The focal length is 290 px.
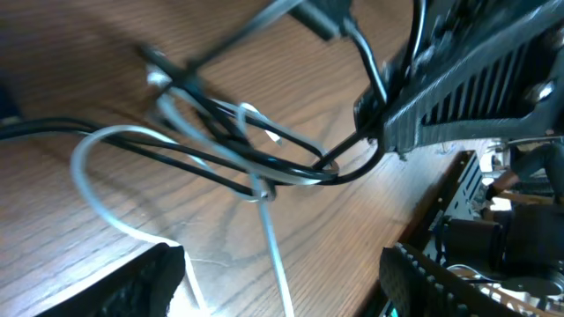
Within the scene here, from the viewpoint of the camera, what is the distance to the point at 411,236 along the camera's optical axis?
1.272ft

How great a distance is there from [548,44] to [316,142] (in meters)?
0.20

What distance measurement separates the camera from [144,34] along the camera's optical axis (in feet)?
0.62

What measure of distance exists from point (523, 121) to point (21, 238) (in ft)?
0.77

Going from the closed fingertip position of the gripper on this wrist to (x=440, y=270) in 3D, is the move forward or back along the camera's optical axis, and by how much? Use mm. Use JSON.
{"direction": "back", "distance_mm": 23}

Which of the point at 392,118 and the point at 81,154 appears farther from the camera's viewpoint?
the point at 81,154

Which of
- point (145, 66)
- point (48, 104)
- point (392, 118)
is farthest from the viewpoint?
point (145, 66)

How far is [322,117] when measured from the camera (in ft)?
0.97

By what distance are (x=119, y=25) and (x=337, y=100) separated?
0.690ft

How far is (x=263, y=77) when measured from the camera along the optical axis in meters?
0.25

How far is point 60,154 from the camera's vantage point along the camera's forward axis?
158 mm

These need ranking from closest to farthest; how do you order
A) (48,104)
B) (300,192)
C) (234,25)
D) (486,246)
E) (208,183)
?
1. (48,104)
2. (208,183)
3. (234,25)
4. (300,192)
5. (486,246)

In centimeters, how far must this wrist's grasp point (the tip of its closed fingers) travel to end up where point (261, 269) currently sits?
15.5

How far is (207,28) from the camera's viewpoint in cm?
21.9

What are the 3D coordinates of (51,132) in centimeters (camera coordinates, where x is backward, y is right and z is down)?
(-15.6, -12.9, -1.5)

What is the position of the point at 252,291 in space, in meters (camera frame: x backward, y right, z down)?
(-0.231, -0.026, 0.107)

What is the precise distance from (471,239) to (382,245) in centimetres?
10.5

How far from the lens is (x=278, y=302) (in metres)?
0.24

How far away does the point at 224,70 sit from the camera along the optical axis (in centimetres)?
22.6

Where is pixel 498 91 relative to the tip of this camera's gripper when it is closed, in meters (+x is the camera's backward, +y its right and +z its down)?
(-0.001, 0.074, -0.057)

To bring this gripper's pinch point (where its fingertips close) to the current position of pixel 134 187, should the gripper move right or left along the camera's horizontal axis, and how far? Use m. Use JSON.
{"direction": "left", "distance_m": 0.094}

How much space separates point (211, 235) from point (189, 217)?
0.074 feet

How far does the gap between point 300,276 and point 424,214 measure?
245mm

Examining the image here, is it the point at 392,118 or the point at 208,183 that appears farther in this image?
the point at 208,183

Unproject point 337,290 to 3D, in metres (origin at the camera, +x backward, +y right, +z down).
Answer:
(-0.293, 0.054, 0.135)

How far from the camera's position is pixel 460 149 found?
1.688 feet

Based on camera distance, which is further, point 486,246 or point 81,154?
point 486,246
